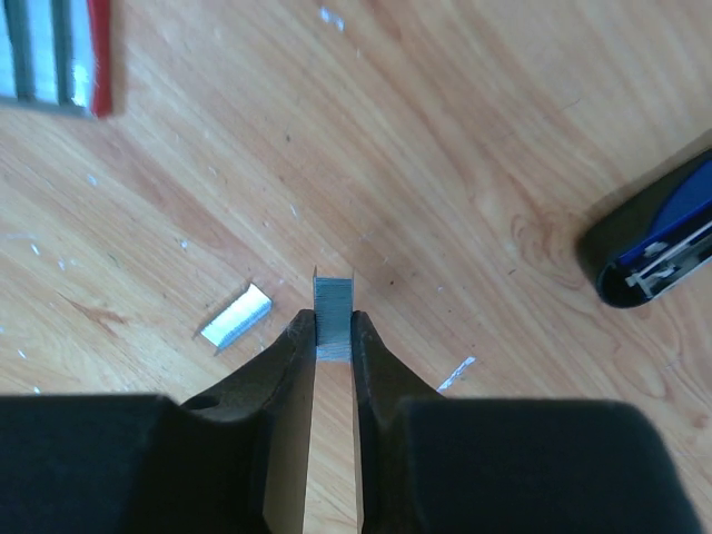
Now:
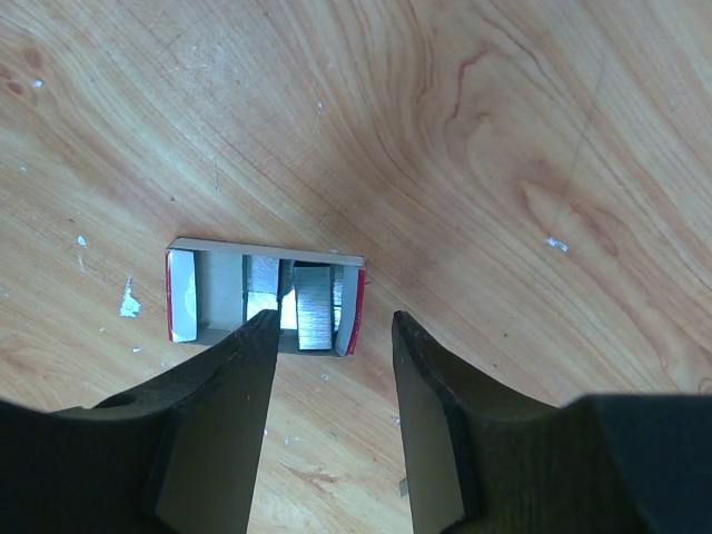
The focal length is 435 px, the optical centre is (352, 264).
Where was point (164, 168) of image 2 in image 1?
out of view
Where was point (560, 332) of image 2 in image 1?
[349, 139]
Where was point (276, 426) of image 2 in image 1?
[46, 243]
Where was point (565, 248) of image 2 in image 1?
[341, 25]
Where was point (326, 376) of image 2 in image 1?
[92, 178]
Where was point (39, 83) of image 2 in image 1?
out of view
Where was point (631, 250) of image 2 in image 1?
[416, 35]
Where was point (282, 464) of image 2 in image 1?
[61, 295]
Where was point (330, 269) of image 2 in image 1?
moved
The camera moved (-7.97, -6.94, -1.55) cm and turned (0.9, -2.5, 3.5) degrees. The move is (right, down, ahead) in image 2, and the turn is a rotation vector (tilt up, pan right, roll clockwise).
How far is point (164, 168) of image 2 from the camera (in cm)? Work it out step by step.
Same point in image 1: out of view, so can't triangulate
Depth by eye ≈ 14.2 cm
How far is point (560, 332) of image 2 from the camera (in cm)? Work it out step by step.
Same point in image 1: (349, 139)
Lens distortion: small
Corrected for the turn = (349, 139) rotated by (-0.9, 2.5, -3.5) degrees = (361, 146)
Disparity in x = 361 - 560 = -199 px
Pixels from centre = 361 - 352 = 9 px
Depth = (focal length · move right - pixels from centre · move ahead) / disparity = (435 · (-7.97) - 9 · (-1.55)) / (-199) = (-3466.95 - (-13.95)) / (-199) = -3453 / (-199) = 17.4 cm
